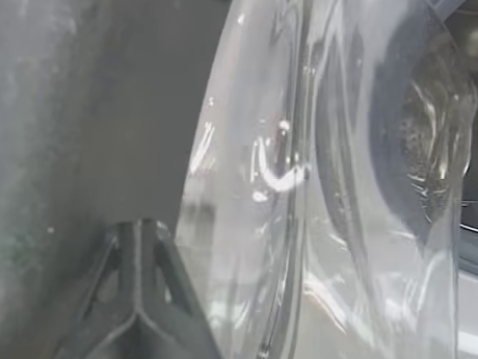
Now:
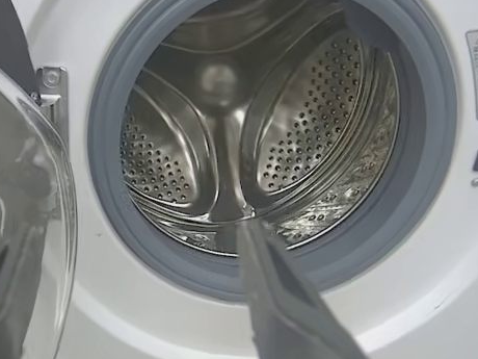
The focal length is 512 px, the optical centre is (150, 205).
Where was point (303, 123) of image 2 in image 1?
out of view
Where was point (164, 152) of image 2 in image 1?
[412, 120]
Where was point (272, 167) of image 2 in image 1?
out of view
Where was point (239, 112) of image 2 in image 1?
out of view
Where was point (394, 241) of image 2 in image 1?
out of view
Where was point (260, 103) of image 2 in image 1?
out of view
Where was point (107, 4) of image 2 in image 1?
out of view
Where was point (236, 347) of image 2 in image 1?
out of view
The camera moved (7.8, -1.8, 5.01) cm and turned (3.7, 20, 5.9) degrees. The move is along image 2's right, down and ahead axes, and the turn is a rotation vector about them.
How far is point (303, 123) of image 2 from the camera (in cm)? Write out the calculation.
In image 1: out of view, so can't triangulate
Depth by eye ≈ 85.1 cm
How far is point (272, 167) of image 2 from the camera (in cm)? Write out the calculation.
In image 1: out of view, so can't triangulate
Depth by eye ≈ 88.1 cm
